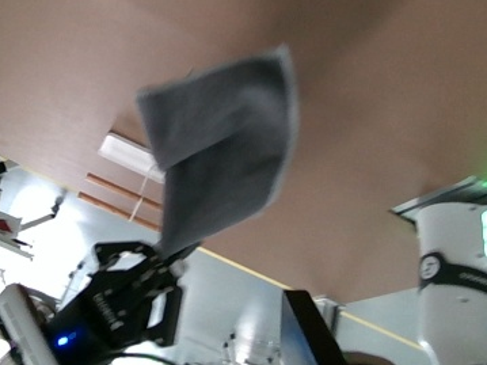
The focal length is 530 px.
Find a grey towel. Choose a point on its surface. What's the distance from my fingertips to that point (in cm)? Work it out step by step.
Where the fingertips would meet: at (131, 299), depth ≈ 16.4 cm
Grey towel: at (221, 126), depth ≈ 51.5 cm
Forward = object depth - fingertip depth = 51.5 - 16.4 = 35.1 cm
Right of the fingertips ≈ 6.5 cm
Down from the fingertips ≈ -4.1 cm
Total distance = √(forward² + right² + down²) = √(35.1² + 6.5² + (-4.1)²) = 35.9 cm
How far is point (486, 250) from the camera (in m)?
0.831
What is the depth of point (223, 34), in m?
0.749
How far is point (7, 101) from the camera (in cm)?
114.3
